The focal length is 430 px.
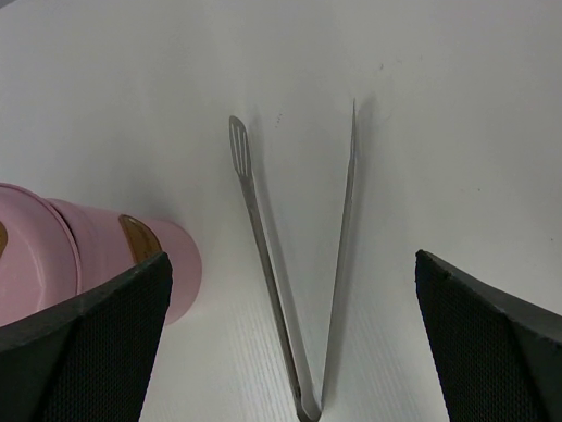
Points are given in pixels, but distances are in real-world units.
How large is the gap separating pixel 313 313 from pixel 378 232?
0.09 metres

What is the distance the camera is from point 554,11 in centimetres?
34.3

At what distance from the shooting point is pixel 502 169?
0.34 m

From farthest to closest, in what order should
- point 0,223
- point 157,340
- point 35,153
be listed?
point 35,153 > point 0,223 > point 157,340

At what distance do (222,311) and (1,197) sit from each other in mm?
211

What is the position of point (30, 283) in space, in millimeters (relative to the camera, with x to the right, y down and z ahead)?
(-135, 39, 234)

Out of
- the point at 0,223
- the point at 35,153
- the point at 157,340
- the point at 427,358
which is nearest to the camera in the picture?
the point at 157,340

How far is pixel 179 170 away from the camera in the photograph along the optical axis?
0.43m

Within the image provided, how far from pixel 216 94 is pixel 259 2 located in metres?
0.10

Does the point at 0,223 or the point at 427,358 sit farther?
the point at 427,358

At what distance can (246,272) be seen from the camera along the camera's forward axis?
393 millimetres

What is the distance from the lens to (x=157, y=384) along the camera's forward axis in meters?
0.41

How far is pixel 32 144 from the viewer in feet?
1.60

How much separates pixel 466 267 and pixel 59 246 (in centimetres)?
29.3

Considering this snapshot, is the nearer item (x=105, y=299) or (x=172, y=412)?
(x=105, y=299)

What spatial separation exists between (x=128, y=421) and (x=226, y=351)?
11.17 inches

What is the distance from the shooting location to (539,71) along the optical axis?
0.34m

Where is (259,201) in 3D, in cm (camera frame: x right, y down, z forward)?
(-2.0, -0.9, 39.7)

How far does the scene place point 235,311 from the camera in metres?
0.39

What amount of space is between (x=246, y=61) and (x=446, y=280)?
0.36 m

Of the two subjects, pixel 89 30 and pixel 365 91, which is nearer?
pixel 365 91

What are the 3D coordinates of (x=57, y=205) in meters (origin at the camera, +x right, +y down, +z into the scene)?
(-0.135, -0.004, 0.259)

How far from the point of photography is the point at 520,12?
1.150 ft
